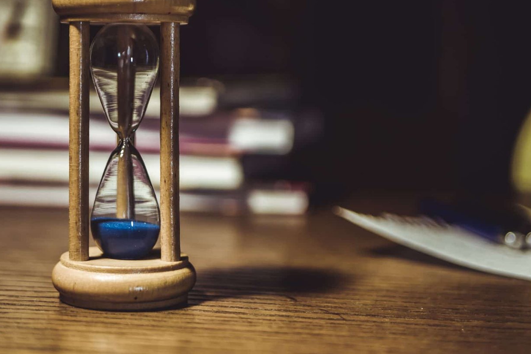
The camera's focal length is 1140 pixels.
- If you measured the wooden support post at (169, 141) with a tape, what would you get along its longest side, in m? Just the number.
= 0.079
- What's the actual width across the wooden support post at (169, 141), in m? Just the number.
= 0.006
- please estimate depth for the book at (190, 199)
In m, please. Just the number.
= 0.592
